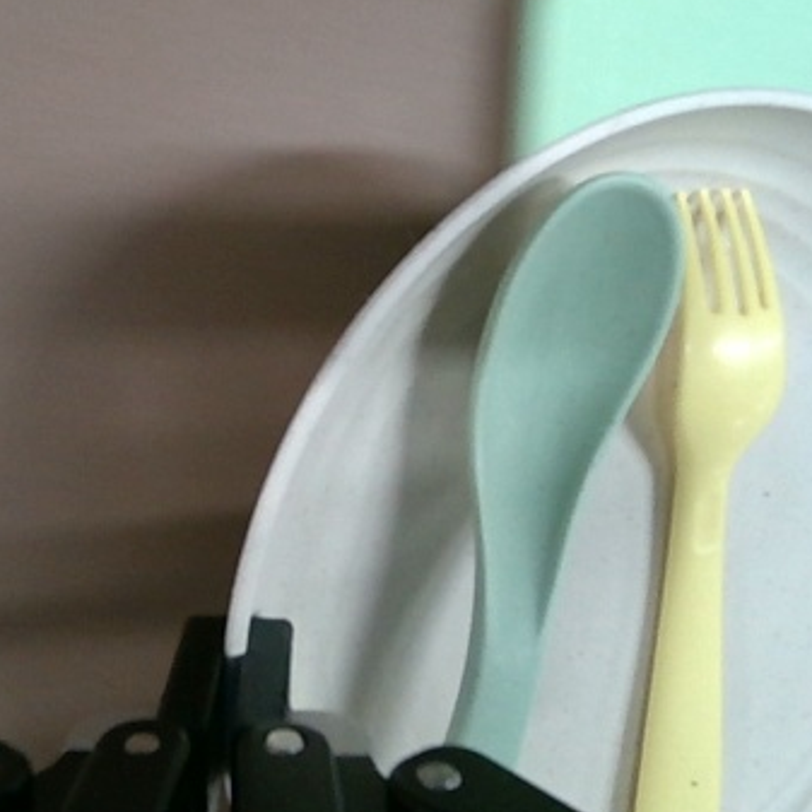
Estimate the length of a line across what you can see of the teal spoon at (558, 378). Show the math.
Physical size ≈ 8.5 cm
Endpoints: (470, 632), (630, 175)
Size in pixels = √((630 − 470)² + (632 − 175)²) = 484 px
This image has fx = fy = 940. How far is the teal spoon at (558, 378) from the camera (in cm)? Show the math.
Depth = focal length × physical size ÷ size in pixels = 940 × 8.5 ÷ 484 = 16.5 cm
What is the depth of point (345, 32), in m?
0.225
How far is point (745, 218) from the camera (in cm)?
17.8
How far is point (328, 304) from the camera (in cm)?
23.4
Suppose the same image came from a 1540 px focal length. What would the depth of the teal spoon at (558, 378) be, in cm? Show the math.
Depth = focal length × physical size ÷ size in pixels = 1540 × 8.5 ÷ 484 = 27.0 cm
